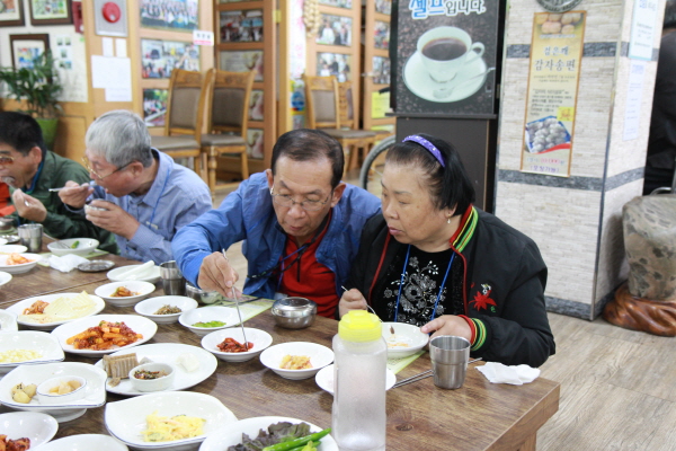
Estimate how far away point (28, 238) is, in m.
2.289
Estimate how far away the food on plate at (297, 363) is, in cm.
125.7
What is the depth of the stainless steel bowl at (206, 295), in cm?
171.8
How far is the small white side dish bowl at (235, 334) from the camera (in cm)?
140.7
